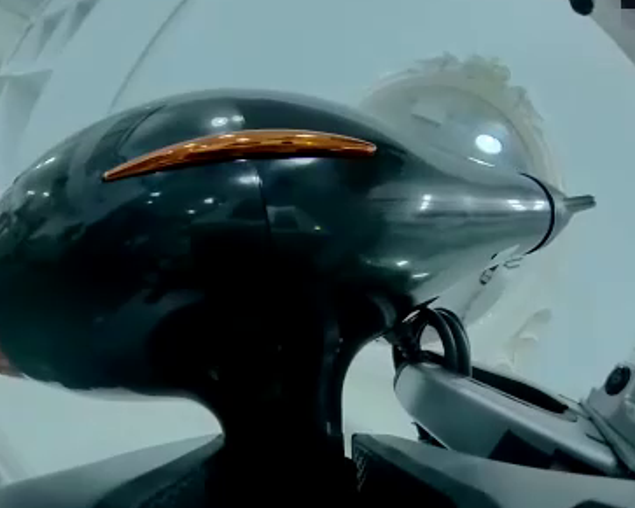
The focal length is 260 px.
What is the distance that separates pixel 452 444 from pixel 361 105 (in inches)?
22.69

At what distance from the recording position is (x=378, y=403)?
0.437 metres

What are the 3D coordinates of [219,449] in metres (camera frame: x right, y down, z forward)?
(-0.029, 0.057, 0.061)

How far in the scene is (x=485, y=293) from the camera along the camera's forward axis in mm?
455

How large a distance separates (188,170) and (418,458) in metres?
0.098

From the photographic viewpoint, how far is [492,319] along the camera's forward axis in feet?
1.415

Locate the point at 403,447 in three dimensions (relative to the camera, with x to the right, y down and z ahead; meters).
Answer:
(0.029, 0.059, 0.068)

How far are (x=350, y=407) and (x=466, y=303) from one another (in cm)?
28.4

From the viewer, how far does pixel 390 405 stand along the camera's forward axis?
1.425ft

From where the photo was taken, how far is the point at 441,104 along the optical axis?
520mm

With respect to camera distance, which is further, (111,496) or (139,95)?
(139,95)

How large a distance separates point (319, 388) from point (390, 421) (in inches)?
18.18

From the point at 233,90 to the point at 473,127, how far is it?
1.823 feet

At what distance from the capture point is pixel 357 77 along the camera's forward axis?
0.538 metres

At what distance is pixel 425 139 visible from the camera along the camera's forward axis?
1.747ft

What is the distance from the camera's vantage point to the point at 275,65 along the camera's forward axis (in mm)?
602

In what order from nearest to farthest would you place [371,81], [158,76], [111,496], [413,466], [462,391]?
[111,496], [413,466], [462,391], [371,81], [158,76]

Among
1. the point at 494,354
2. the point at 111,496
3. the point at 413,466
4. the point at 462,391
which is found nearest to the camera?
the point at 111,496

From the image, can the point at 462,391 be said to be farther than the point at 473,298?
No

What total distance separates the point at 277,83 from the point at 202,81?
241 mm

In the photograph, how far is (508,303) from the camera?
16.94 inches

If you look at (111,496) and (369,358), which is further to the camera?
(369,358)

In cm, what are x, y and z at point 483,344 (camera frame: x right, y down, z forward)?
(30.5, 15.1, 42.3)
